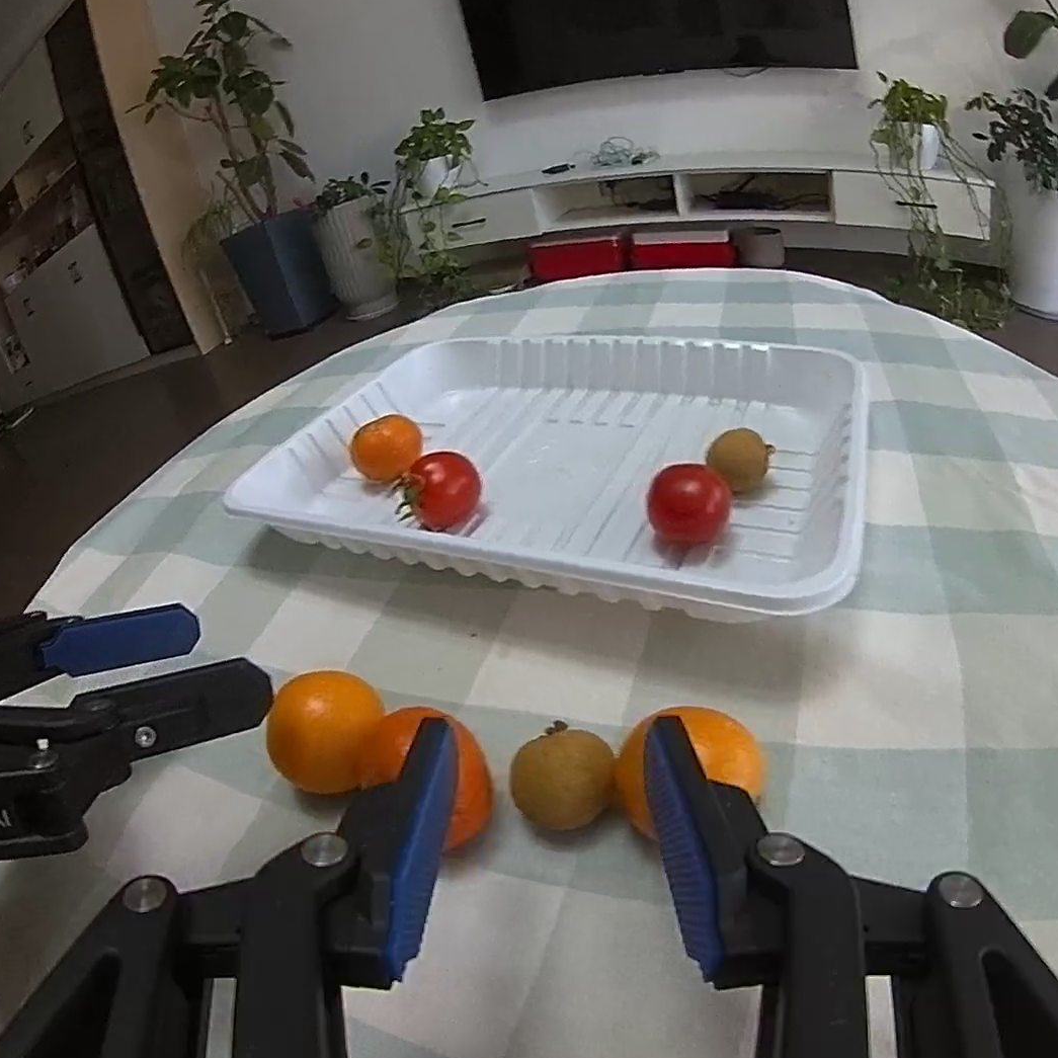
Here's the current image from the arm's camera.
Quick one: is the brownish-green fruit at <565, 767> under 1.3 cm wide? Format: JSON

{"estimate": false}

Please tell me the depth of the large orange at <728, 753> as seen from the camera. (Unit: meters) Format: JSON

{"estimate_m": 0.132}

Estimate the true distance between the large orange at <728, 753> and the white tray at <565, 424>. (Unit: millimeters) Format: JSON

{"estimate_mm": 233}

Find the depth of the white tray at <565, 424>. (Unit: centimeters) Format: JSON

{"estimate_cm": 32.8}

